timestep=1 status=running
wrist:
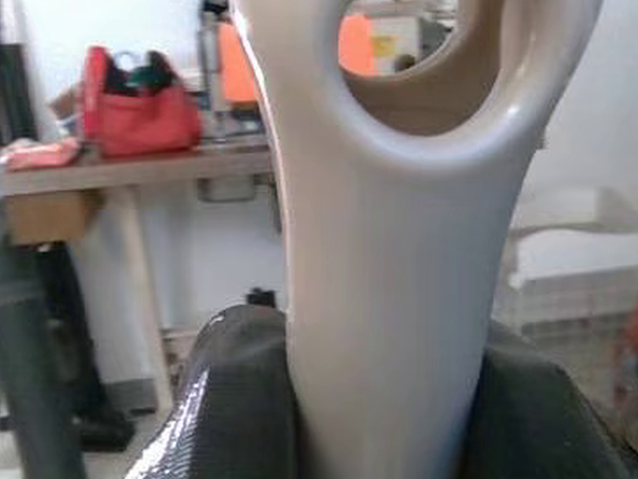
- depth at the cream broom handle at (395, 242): 6.3 cm
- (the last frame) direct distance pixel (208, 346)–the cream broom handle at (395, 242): 2.7 cm
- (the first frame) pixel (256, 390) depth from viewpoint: 7.1 cm
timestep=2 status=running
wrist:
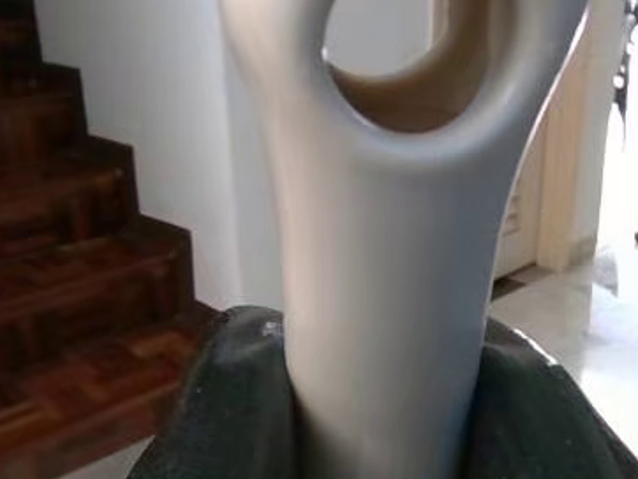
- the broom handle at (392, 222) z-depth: 6.2 cm
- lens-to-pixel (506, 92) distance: 6.2 cm
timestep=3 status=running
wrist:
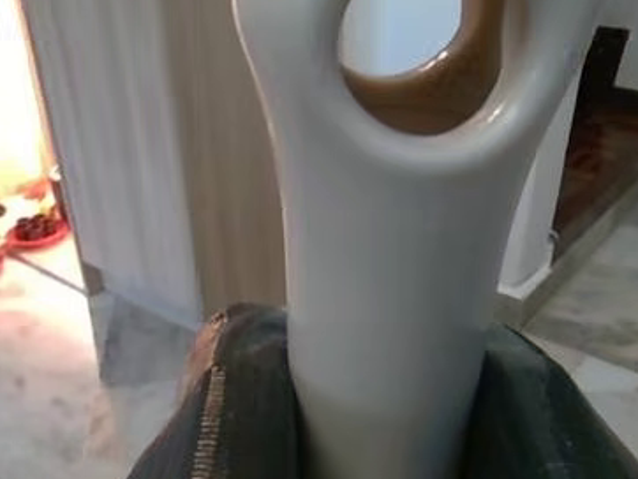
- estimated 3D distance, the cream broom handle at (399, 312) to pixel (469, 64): 2.5 cm
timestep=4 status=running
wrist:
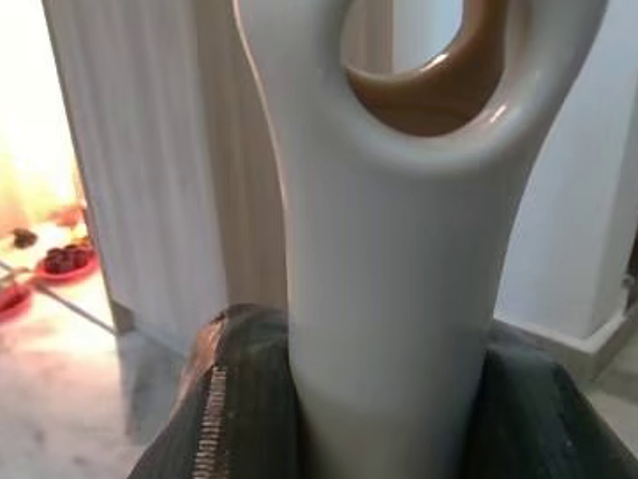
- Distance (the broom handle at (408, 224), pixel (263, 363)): 2.2 cm
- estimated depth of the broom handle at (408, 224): 6.2 cm
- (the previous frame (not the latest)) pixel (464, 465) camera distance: 7.8 cm
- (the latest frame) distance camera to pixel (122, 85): 107.8 cm
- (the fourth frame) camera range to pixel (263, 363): 7.3 cm
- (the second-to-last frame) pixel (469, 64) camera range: 7.1 cm
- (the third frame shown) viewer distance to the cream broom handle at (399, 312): 6.4 cm
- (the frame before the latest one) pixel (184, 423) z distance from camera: 7.0 cm
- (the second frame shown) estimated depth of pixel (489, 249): 6.7 cm
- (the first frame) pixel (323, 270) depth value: 6.7 cm
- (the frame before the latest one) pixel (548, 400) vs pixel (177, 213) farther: pixel (177, 213)
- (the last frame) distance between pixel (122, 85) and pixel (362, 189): 107.9 cm
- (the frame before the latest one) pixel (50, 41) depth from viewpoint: 124.4 cm
